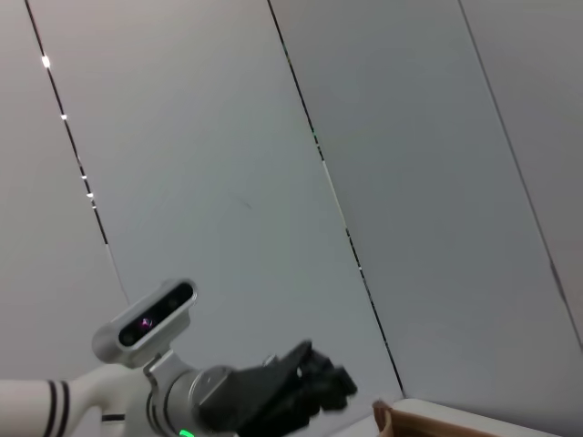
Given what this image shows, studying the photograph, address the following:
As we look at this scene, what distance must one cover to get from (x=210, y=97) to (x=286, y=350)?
1.478 feet

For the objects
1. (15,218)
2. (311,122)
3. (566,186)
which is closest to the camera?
(566,186)

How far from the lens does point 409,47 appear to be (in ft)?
2.487

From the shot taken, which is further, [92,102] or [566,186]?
[92,102]

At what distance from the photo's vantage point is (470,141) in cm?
70.9

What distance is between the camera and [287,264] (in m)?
0.953

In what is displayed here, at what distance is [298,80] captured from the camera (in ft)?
3.286

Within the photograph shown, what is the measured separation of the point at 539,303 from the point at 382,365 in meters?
0.367

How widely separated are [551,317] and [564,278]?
0.058 meters

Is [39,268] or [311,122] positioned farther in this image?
[311,122]

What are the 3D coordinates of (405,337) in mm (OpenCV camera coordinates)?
(183, 199, 935)

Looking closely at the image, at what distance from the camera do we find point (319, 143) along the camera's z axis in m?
0.999

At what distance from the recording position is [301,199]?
0.976 metres

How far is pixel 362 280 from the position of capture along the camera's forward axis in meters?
0.992

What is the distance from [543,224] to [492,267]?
10.4cm

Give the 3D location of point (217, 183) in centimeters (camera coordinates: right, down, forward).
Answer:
(-13.6, -6.2, 93.1)

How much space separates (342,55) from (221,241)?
36.0 cm

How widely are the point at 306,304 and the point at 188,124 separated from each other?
14.47 inches

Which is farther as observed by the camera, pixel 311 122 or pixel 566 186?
pixel 311 122

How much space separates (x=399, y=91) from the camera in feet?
2.607

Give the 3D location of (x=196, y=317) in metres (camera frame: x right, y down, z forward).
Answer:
(-0.163, 0.157, 0.891)

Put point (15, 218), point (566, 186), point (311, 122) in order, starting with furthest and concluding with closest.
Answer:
1. point (311, 122)
2. point (15, 218)
3. point (566, 186)

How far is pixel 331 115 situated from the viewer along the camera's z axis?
3.113 ft
